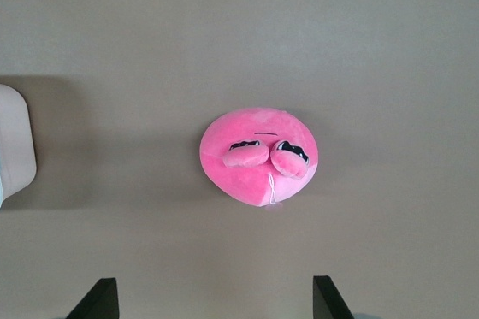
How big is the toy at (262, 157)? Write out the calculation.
True span ~ 16.8 cm
Edge pixels: (221, 116), (297, 192)
Span in pixels = sqrt((297 - 221)**2 + (192 - 116)**2) = 107 px
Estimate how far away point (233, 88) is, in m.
0.585
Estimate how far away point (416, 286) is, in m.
0.658
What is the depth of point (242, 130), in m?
0.488
